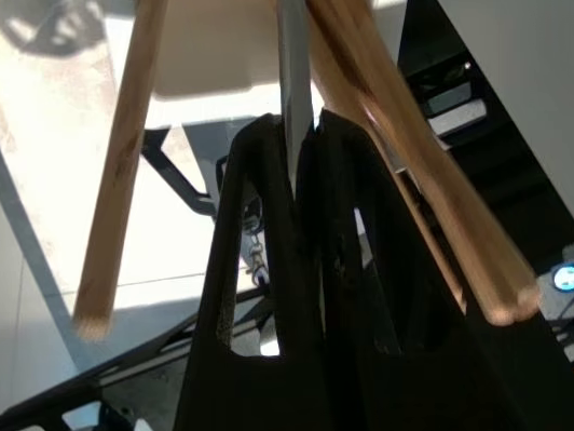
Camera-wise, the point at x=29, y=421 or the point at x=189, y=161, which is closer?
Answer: Closer: the point at x=29, y=421
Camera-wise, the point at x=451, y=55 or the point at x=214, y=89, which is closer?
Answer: Closer: the point at x=214, y=89
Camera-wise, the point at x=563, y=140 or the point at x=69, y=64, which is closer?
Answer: Closer: the point at x=563, y=140
